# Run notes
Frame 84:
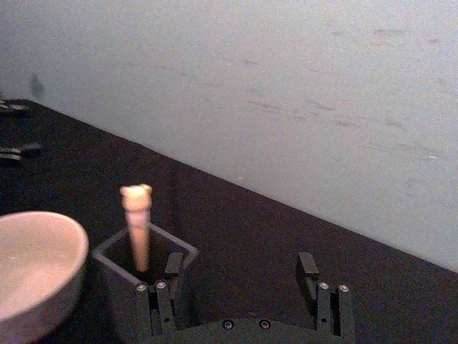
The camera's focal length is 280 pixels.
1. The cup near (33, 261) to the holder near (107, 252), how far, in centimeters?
17.0
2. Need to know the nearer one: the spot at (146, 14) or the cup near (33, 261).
cup near (33, 261)
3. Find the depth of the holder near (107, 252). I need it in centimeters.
22.4
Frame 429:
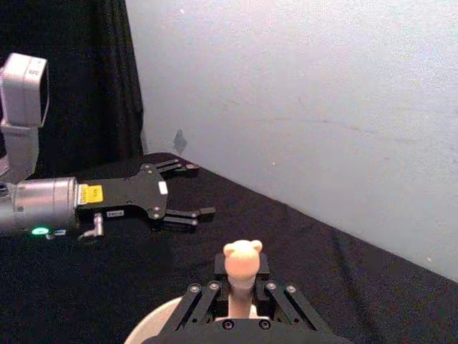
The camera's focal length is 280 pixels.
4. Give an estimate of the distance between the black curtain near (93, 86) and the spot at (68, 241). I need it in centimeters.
55.7
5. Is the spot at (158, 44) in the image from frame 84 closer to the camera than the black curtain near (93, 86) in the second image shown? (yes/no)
Yes
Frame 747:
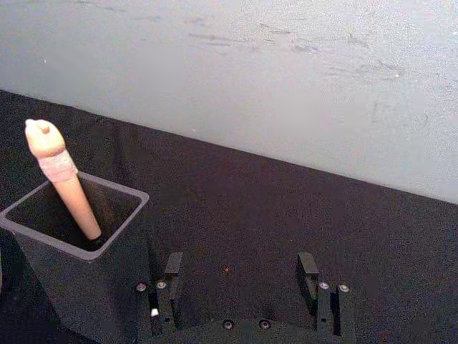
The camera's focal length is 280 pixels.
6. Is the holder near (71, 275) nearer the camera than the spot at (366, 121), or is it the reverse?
holder near (71, 275)
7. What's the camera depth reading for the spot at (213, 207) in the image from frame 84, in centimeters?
46.4
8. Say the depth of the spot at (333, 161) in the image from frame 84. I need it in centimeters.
43.2
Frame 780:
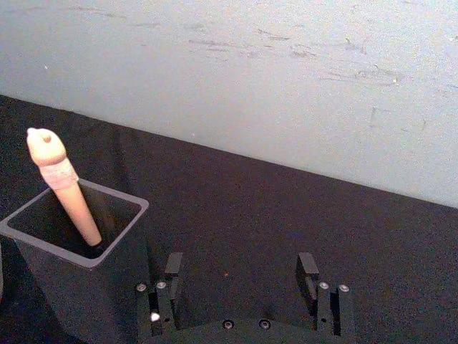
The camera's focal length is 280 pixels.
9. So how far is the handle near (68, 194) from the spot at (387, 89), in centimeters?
36.6
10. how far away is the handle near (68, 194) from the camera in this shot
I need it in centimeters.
17.2
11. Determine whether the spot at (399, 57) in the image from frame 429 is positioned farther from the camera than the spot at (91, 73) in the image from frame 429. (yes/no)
No
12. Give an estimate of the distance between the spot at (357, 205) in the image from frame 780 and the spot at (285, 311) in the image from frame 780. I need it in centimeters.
19.2
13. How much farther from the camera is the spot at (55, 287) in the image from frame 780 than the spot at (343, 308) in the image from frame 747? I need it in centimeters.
4.5
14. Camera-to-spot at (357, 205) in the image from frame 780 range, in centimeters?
37.6
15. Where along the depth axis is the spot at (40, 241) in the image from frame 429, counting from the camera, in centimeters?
45.2
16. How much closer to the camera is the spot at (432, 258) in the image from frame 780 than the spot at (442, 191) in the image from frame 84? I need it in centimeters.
6.1
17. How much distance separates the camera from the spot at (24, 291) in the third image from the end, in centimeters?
35.7
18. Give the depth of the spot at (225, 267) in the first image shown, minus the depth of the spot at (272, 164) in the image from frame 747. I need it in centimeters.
-5.8
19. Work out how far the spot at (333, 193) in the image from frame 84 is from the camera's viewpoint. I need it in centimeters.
45.3
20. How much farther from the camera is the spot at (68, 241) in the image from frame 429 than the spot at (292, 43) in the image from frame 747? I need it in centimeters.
9.9
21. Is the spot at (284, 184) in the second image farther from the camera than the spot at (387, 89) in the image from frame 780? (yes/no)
Yes
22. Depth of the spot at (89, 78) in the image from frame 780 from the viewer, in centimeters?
47.9
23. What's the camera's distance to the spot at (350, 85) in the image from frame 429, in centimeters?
41.6
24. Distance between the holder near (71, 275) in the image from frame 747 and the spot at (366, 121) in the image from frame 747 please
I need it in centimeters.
37.6
